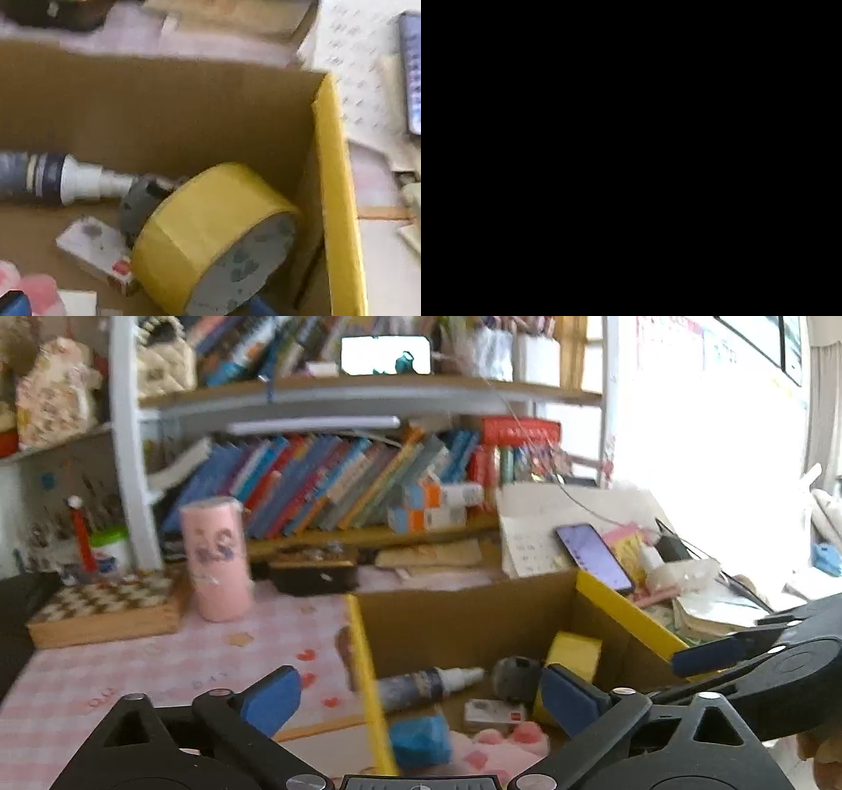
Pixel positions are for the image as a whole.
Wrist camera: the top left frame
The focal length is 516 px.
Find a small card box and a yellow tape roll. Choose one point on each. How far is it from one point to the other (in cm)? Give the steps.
Small card box: at (97, 247), depth ≈ 30.9 cm
Yellow tape roll: at (212, 243), depth ≈ 23.6 cm
Difference in the image plane ≈ 6.0 cm
Depth difference = 30.9 - 23.6 = 7.3 cm
Distance = sqrt(difference in the image plane^2 + depth difference^2) = sqrt(6.0^2 + 7.3^2) = 9.4 cm
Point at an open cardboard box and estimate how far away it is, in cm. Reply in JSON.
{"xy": [334, 161], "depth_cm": 22.6}
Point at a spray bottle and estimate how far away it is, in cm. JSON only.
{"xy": [45, 178], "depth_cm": 33.7}
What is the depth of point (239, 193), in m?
0.25
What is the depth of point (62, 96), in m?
0.32
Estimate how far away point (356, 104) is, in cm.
42.2
